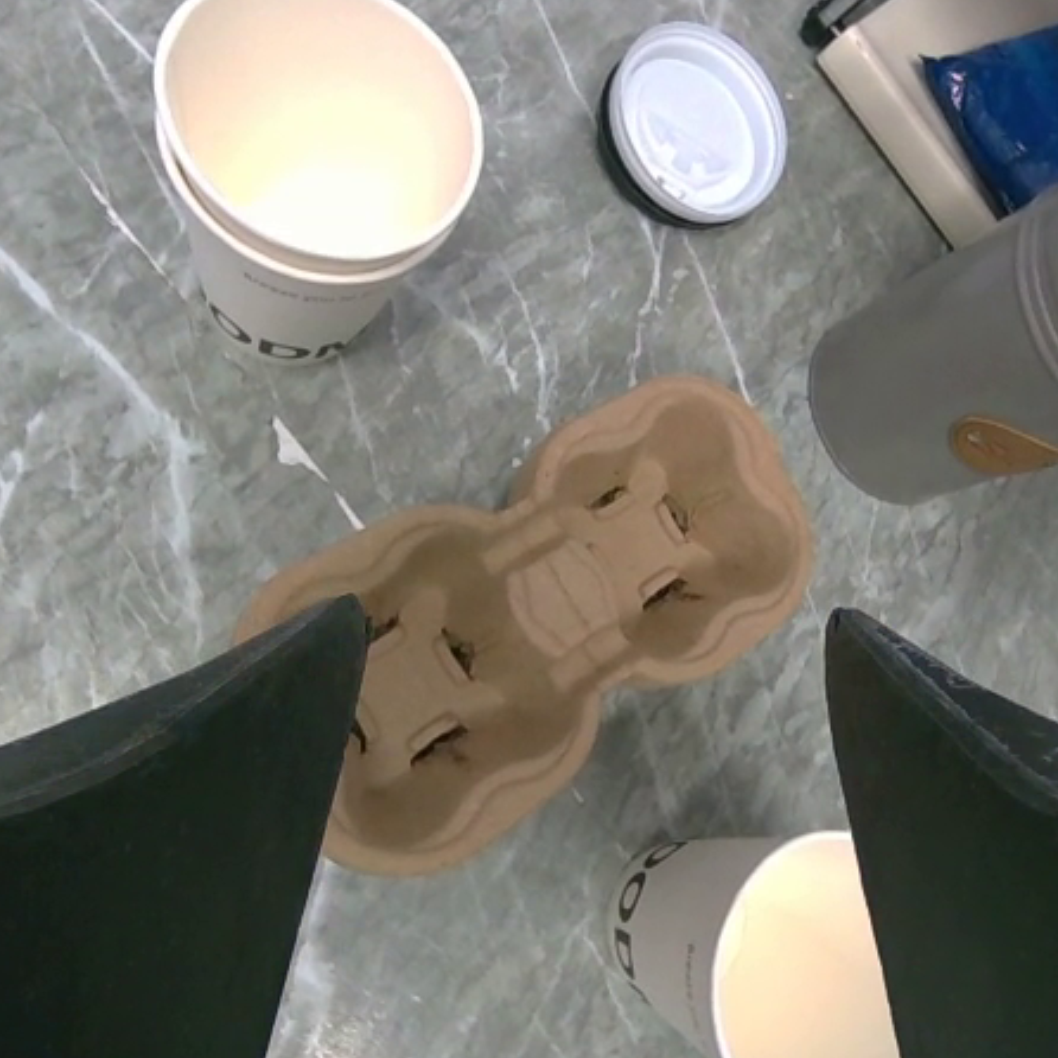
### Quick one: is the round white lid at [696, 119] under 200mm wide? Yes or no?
yes

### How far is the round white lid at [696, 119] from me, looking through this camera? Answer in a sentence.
The depth of the round white lid at [696, 119] is 0.444m.

